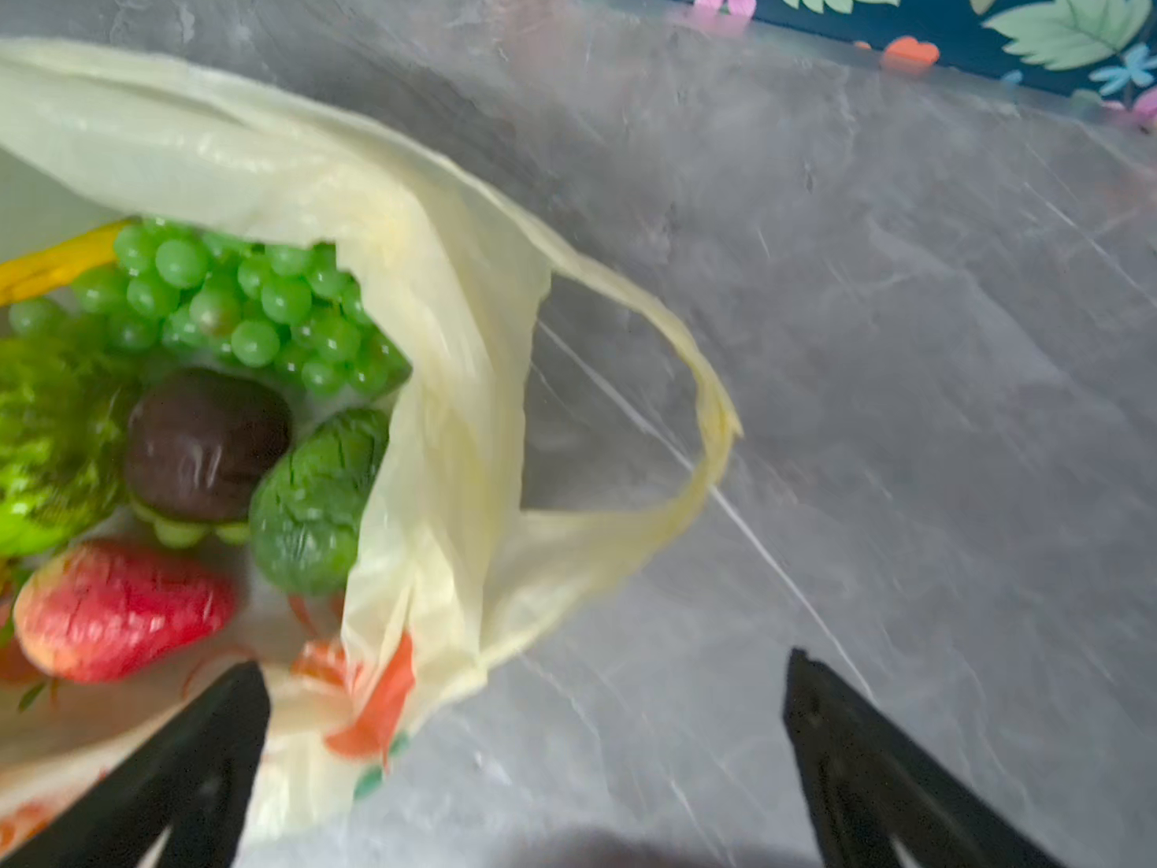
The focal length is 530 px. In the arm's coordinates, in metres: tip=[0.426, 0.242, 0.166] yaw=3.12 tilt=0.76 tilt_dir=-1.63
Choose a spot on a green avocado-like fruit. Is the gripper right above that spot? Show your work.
Green avocado-like fruit: at (20, 420)
Going straight down, the gripper lands at: (502, 610)
Error right in the image ≈ -0.168 m
Error up in the image ≈ 0.064 m
Image right, in the arm's axes = (cos(yaw), sin(yaw)) = (cos(3.12), sin(3.12)) = (-1.000, 0.022)
Image up, in the arm's axes = (-sin(yaw), cos(yaw)) = (-0.022, -1.000)
Move = error right × image right + error up × image up = -0.168 × (-1.000, 0.022) + 0.064 × (-0.022, -1.000) = (0.167, -0.068) m
Target = tip + move = (0.426, 0.242) + (0.167, -0.068) = (0.593, 0.174) m
Length of the move = √(0.167² + (-0.068)²) = 0.180 m
Lined up (within 0.02 m)? 0.180 ≥ 0.02, so no
